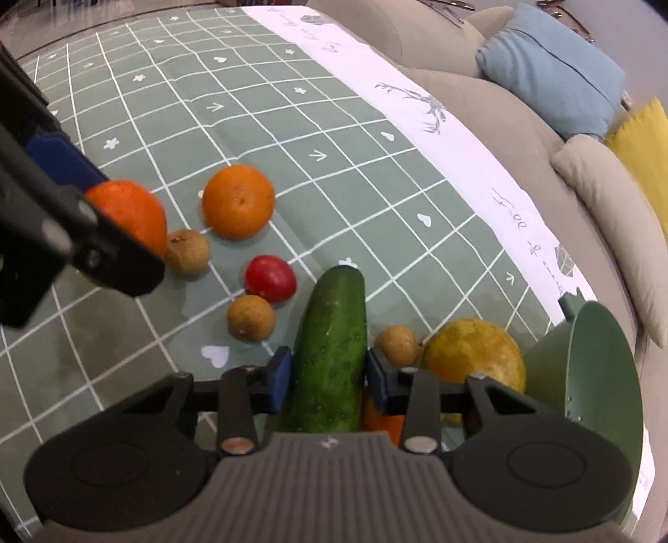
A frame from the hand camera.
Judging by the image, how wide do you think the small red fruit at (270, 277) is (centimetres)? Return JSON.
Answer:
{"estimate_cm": 3.0}
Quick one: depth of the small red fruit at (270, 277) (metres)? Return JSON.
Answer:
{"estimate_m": 0.170}
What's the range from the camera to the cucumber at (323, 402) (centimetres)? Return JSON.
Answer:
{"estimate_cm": 12.2}
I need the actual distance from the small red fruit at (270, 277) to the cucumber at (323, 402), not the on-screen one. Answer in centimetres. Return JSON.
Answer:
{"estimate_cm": 7.6}
